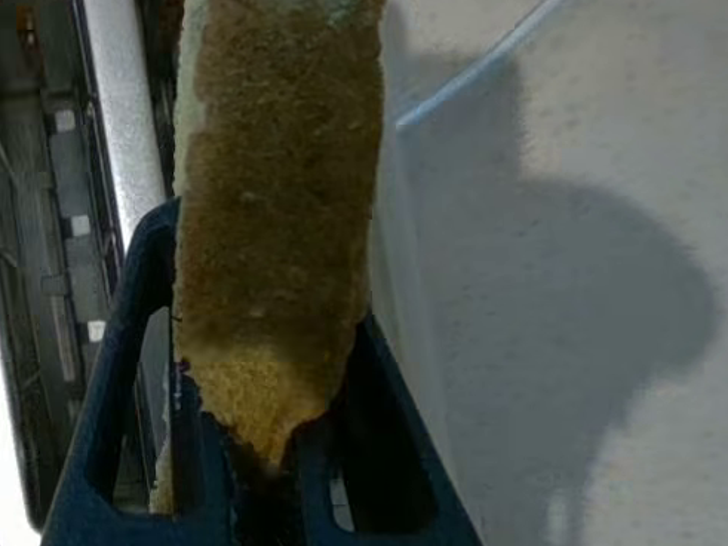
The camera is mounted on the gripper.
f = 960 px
The surface at <530, 472> sits deeper in the scene than the surface at <80, 103>, by 205 mm.
Relative to the camera, the surface at <507, 140> sits at a depth of 430 mm.
The actual distance between the surface at <11, 0> and the surface at <558, 361> is close to 288 mm.
The surface at <487, 153> sits 427 mm from the camera.
From the look of it, the surface at <558, 361> is 430 mm from the camera.
In this image, the depth of the surface at <522, 441> is roughly 423 mm.
The surface at <80, 103> and the surface at <507, 140> are 247 mm apart.
The surface at <11, 0> sits 214 mm from the camera.
